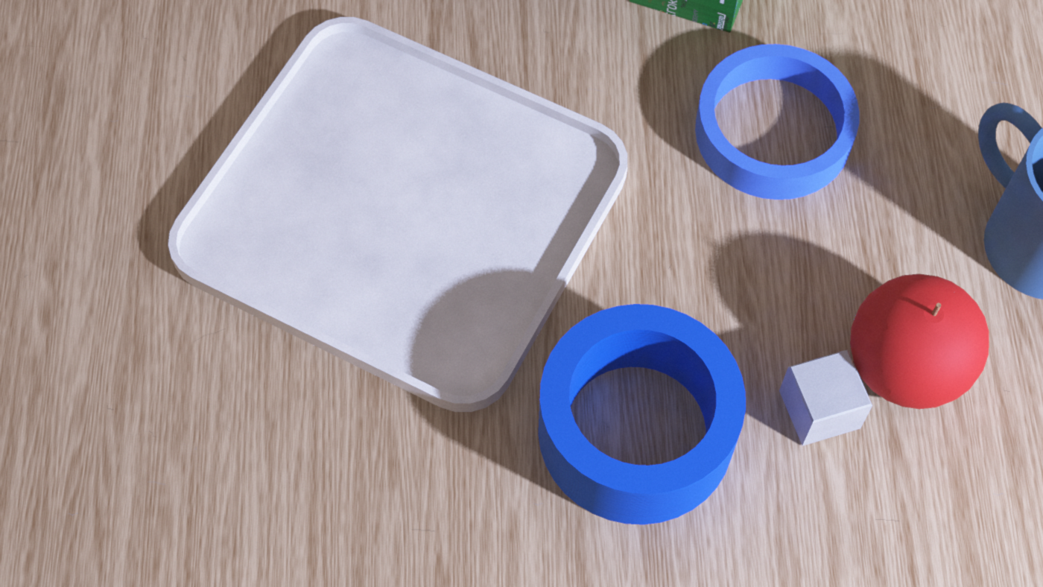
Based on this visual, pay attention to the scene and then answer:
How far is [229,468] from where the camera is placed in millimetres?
861

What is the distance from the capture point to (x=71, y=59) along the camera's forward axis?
3.211 feet

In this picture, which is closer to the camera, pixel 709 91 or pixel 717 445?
pixel 717 445

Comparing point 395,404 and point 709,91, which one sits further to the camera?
point 709,91

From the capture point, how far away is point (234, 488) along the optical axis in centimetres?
85.6

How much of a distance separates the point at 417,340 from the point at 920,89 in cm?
34.5

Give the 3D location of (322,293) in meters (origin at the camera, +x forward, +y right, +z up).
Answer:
(0.905, -0.112, 0.000)

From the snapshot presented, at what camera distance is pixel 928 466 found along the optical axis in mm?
865

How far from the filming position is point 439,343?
2.927 ft

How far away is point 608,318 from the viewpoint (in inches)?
33.46

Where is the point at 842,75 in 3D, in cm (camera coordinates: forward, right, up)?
(95.0, 18.9, 12.9)

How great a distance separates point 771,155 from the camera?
0.953 m

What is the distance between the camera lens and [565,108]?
952mm

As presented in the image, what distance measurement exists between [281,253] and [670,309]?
226 mm

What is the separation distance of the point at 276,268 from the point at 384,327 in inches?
2.85

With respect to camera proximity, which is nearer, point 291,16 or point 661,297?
point 661,297

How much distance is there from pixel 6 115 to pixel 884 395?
53.5cm
